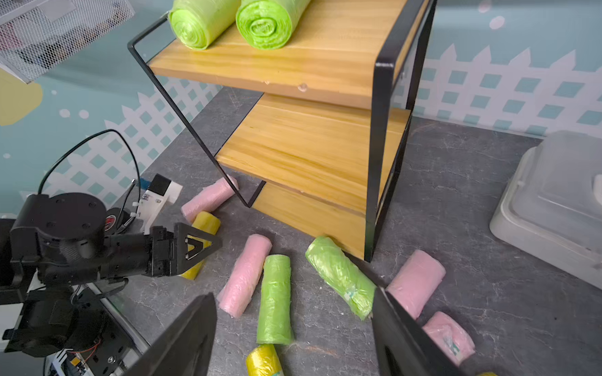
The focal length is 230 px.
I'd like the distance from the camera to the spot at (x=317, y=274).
0.450 m.
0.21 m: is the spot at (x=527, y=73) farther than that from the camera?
Yep.
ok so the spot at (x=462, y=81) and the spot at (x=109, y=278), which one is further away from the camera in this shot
The spot at (x=462, y=81).
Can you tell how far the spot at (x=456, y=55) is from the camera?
0.500 m.
